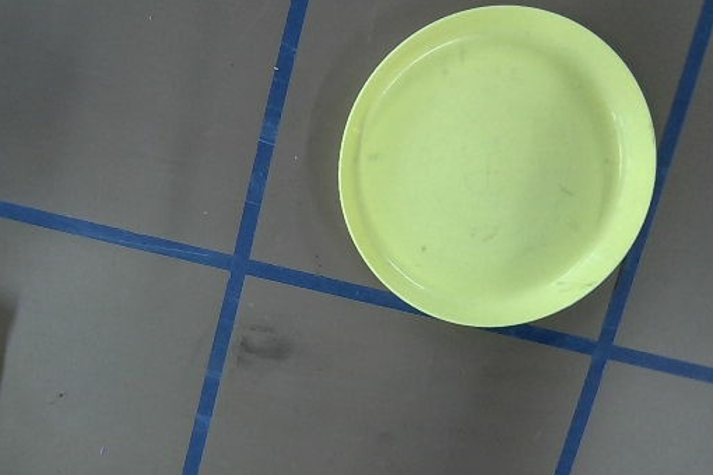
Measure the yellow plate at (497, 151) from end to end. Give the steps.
Real span ≈ 18.5 cm
Edge pixels: (497, 6), (497, 324)
Span in pixels = 324 − 6 = 318 px
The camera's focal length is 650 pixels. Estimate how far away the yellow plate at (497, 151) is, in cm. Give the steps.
Depth = focal length × real span ÷ span in pixels = 650 × 18.5 ÷ 318 = 37.8 cm
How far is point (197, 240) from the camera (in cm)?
40.1
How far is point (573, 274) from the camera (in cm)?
39.6
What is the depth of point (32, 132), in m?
0.391
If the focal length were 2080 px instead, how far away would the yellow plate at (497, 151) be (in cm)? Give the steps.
Depth = focal length × real span ÷ span in pixels = 2080 × 18.5 ÷ 318 = 121.0 cm
